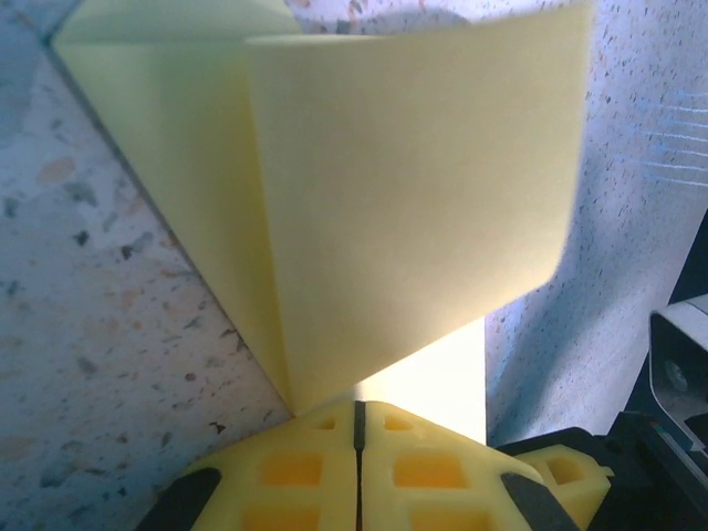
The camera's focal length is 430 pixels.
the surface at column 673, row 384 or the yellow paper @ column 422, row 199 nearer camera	yellow paper @ column 422, row 199
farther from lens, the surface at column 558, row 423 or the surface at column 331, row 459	surface at column 558, row 423
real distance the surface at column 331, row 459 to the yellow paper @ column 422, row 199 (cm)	4.8
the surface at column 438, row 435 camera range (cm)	7.4
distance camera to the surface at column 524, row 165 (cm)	10.7
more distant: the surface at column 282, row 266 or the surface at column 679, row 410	surface at column 679, row 410
